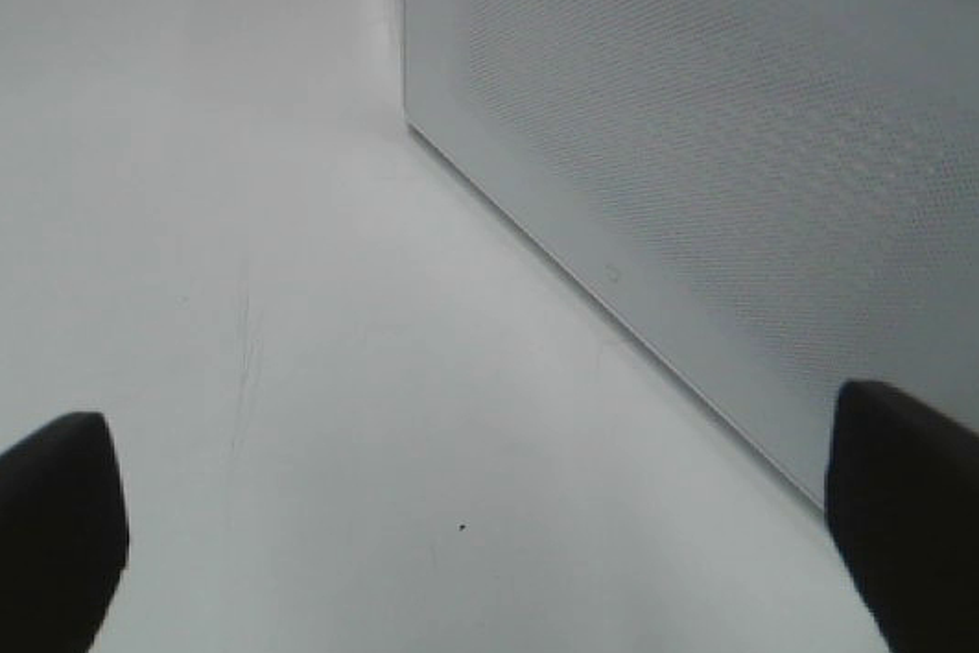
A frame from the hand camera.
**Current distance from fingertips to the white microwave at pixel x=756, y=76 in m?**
The white microwave is 0.233 m away.

